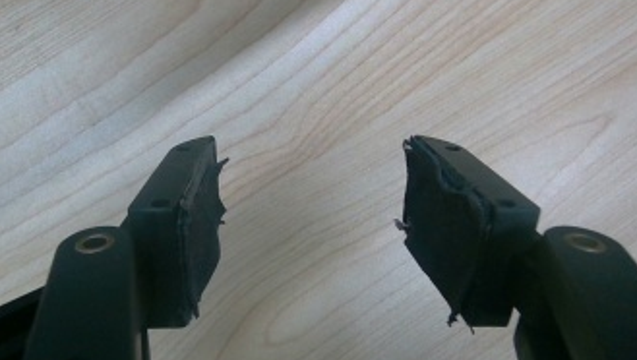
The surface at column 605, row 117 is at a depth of 16.8 cm.
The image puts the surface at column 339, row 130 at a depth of 15.7 cm.
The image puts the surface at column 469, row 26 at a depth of 16.6 cm.
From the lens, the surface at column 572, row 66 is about 16.8 cm away.
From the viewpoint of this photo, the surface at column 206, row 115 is 15.2 cm away.
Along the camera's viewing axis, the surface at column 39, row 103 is 14.7 cm out.
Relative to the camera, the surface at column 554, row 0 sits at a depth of 17.0 cm.
